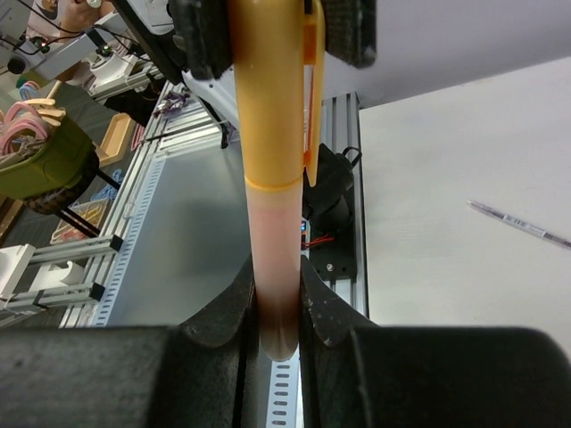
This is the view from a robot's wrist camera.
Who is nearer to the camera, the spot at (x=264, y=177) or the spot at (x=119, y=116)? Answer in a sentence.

That would be the spot at (x=264, y=177).

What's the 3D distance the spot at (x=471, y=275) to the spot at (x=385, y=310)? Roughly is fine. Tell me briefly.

Estimated: 116 mm.

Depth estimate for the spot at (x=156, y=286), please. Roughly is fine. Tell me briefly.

Looks like 639 mm.

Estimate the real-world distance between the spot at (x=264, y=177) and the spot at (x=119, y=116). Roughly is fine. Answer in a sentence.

I'd say 3485 mm.

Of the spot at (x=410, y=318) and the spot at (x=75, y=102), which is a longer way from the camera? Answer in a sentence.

The spot at (x=75, y=102) lies farther out.

